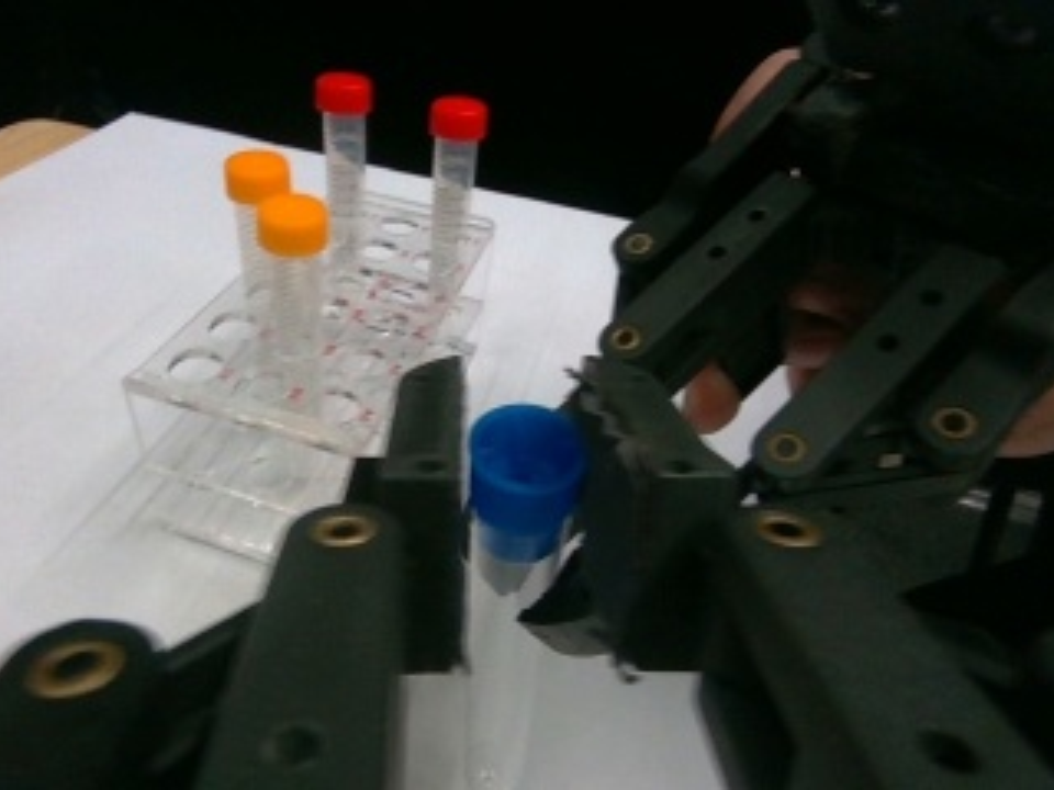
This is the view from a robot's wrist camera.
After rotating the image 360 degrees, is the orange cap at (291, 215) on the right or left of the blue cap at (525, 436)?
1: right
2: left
2
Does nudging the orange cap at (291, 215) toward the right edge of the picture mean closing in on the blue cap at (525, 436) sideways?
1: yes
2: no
1
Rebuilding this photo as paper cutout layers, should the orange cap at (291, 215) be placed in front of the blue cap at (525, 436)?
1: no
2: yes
1
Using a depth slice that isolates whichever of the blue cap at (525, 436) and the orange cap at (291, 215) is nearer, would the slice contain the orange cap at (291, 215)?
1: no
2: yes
1
